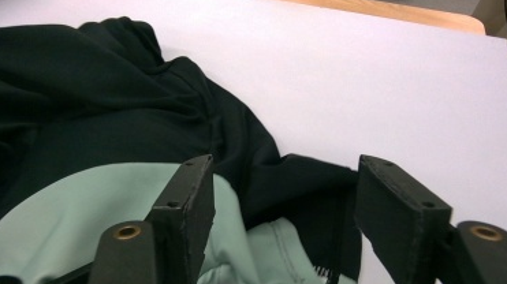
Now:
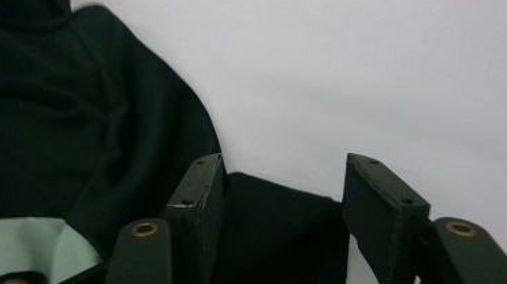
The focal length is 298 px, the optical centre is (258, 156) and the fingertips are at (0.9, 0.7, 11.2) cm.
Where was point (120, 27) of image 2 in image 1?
[201, 71]
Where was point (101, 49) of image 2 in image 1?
[198, 83]
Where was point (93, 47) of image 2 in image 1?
[192, 81]
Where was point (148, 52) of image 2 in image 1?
[218, 87]
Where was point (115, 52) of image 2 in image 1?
[205, 85]
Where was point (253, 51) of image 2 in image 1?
[286, 86]
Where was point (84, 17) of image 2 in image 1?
[178, 63]
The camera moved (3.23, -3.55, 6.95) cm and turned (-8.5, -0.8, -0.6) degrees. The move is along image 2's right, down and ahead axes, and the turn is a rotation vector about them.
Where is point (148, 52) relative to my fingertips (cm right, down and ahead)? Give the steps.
Same point in image 1: (218, 87)
Lens distortion: small
Without the rotation = (218, 87) rotated by (8.5, 0.8, 0.6) degrees = (221, 38)
Disparity in x = 221 − 148 = 73 px
Pixels from centre = 221 − 258 = -37 px
Depth = (focal length × move right − pixels from centre × move ahead) / disparity = (298 × 3.23 − (-37) × 6.95) / 73 = (962.54 − (-257.15)) / 73 = 1219.69 / 73 = 16.7 cm
Right of the camera = (x − centre x) × depth / focal length = (148 − 258) × 16.7 / 298 = -6.2 cm
Down from the camera = (y − centre y) × depth / focal length = (52 − 156) × 16.7 / 298 = -5.8 cm
From the fingertips = (right, down, depth) − fingertips = (-6.2, -5.8, 16.7) − (0.9, 0.7, 11.2) = (-7.1, -6.5, 5.5) cm
Would the fingertips close on that exact spot? no
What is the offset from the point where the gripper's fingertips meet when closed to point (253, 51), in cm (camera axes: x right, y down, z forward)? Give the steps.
Same point in image 1: (286, 86)
Lens distortion: small
Without the rotation = (286, 86) rotated by (8.5, 0.8, 0.6) degrees = (293, 37)
Disparity in x = 293 − 253 = 40 px
Pixels from centre = 293 − 258 = 35 px
Depth = (focal length × move right − pixels from centre × move ahead) / disparity = (298 × 3.23 − 35 × 6.95) / 40 = (962.54 − 243.25) / 40 = 719.29 / 40 = 18.0 cm
Right of the camera = (x − centre x) × depth / focal length = (253 − 258) × 18.0 / 298 = -0.3 cm
Down from the camera = (y − centre y) × depth / focal length = (51 − 156) × 18.0 / 298 = -6.3 cm
From the fingertips = (right, down, depth) − fingertips = (-0.3, -6.3, 18.0) − (0.9, 0.7, 11.2) = (-1.2, -7.0, 6.8) cm
Would the fingertips close on that exact spot? no
